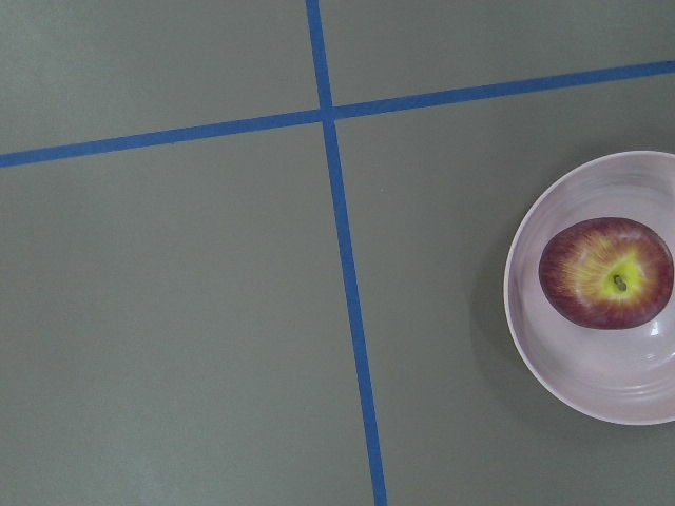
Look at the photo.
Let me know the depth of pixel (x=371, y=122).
38.4cm.
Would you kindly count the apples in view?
Just one
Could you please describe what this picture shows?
A red and yellow apple sits in a pale pink bowl at the right of a grey surface marked with crossing blue lines.
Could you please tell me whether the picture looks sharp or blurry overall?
Fairly sharp overall
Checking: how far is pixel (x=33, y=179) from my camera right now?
39.3cm.
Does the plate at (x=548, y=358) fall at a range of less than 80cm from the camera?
Yes.
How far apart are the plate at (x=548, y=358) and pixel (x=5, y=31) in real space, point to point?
50.2cm.
